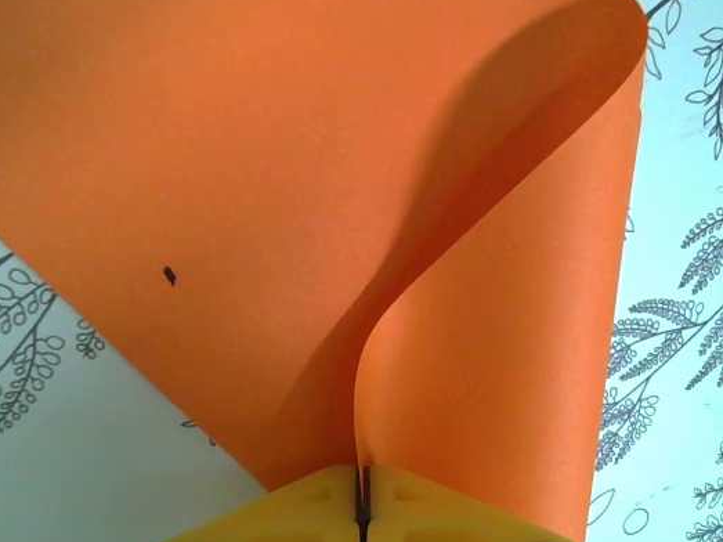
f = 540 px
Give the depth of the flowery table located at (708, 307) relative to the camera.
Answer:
10.9cm
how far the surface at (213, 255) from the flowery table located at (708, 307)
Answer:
9.7cm
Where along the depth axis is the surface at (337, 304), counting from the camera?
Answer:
8.7cm
